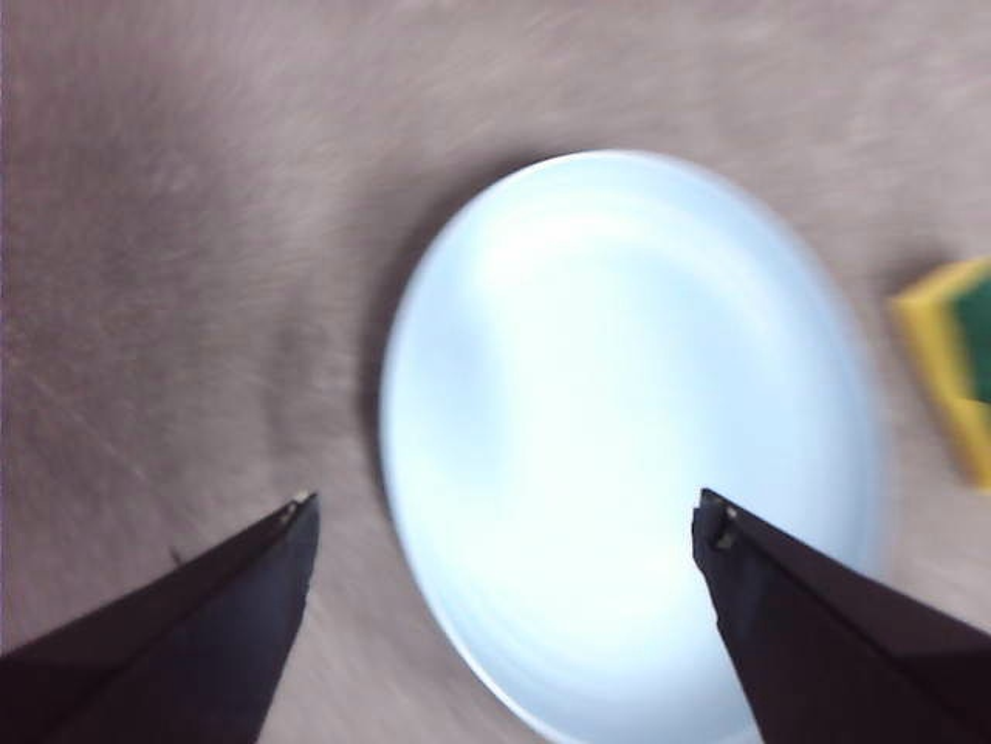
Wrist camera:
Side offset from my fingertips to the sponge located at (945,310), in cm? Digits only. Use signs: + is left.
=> -20.4
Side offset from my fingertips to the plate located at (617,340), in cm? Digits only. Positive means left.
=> -4.1
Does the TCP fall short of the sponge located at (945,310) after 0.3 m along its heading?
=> No
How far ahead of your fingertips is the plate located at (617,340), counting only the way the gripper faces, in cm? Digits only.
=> 13.4
